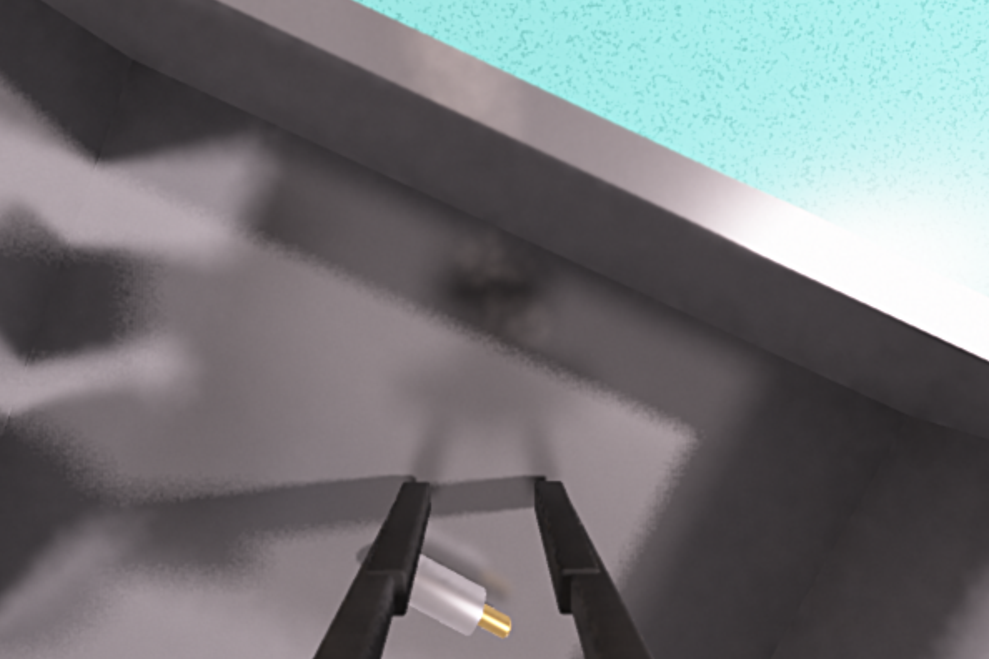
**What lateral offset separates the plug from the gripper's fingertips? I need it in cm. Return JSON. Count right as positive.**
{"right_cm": -0.8}

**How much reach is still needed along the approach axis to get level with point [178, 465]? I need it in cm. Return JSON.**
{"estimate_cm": 0.6}

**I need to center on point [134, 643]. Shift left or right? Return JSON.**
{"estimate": "left"}

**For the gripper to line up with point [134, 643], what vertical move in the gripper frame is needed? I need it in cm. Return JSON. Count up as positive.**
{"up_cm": -5.2}

